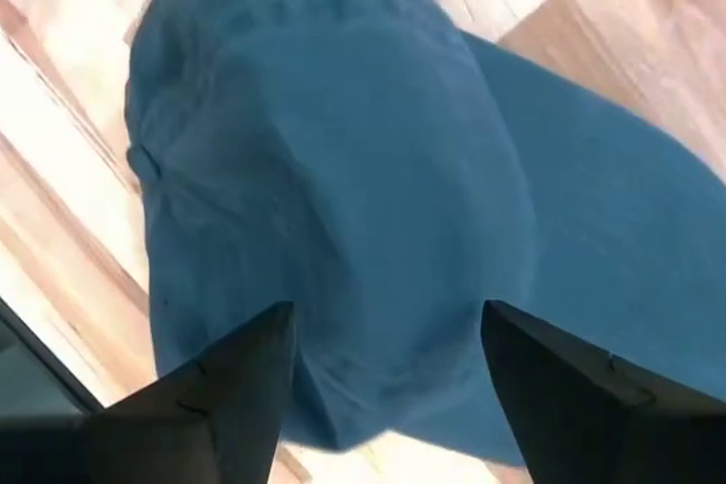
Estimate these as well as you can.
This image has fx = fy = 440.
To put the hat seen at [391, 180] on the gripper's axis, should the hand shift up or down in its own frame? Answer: Up.
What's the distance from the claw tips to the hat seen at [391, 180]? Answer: 3.4 centimetres.
